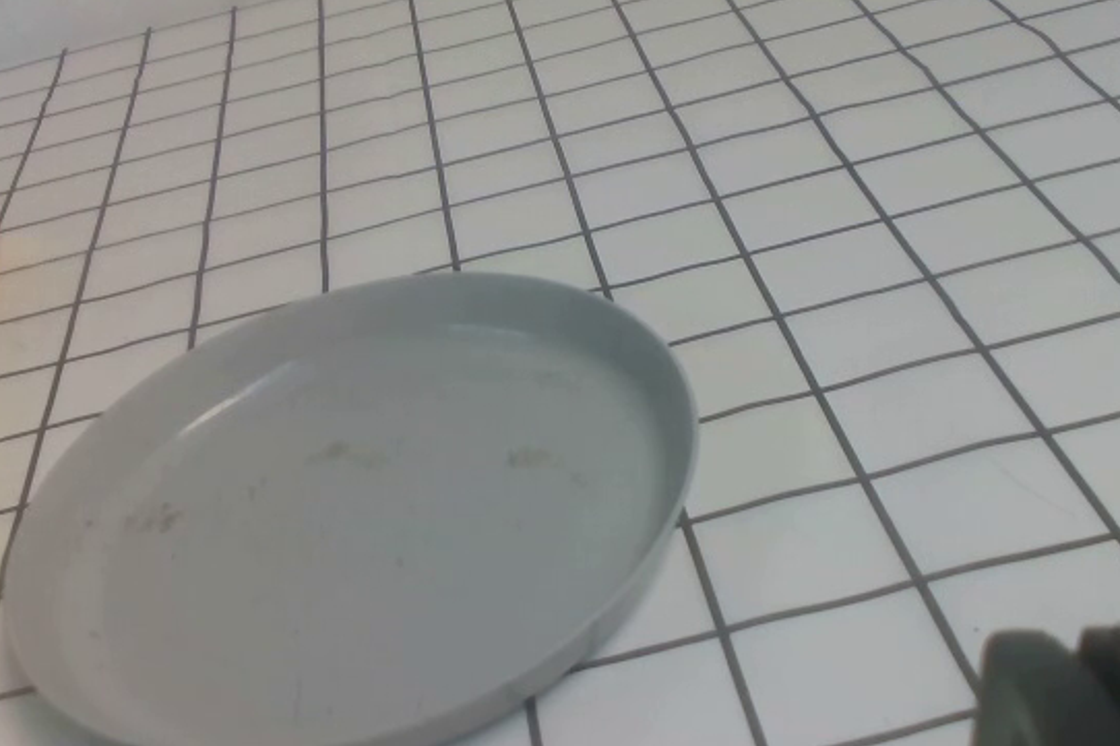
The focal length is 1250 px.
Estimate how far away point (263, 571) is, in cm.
34.6
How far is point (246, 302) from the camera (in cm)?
46.0
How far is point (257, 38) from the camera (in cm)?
65.4
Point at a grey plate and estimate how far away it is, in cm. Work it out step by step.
Location: (368, 515)
Edges: (22, 661), (688, 395)
Size in the image = sqrt((688 - 22)^2 + (661 - 395)^2) = 717 px
True size: about 18.7 cm
Distance = focal length * true size / size in the image = 1250 * 18.7 / 717 = 32.6 cm
